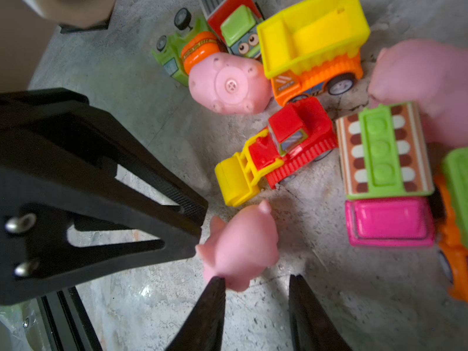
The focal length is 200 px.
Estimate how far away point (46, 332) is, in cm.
20.6
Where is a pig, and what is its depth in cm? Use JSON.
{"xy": [241, 246], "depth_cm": 9.4}
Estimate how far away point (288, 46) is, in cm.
8.6
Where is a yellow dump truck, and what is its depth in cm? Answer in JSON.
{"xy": [311, 46], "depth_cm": 8.7}
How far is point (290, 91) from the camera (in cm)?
9.7
